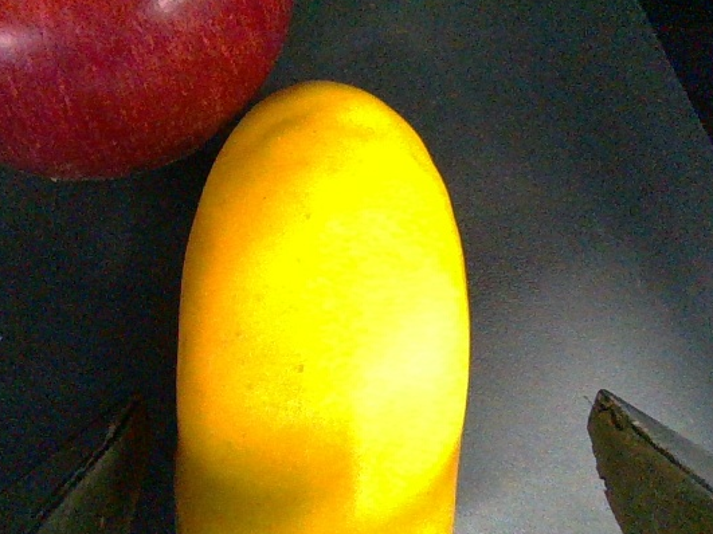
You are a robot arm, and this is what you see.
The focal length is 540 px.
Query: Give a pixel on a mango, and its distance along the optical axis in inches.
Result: [321, 345], 3.1 inches
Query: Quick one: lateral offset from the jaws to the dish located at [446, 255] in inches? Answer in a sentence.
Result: This photo doesn't show any dish.
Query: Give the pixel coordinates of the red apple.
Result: [86, 48]
